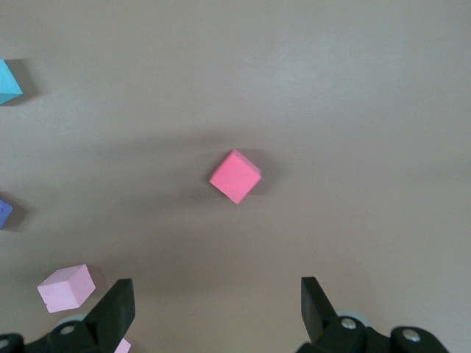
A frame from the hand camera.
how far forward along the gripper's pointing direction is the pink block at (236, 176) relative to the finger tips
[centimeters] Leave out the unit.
29.8
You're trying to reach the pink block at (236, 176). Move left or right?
right
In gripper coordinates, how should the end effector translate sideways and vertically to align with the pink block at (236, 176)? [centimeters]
1.2 to the right, then 2.7 up
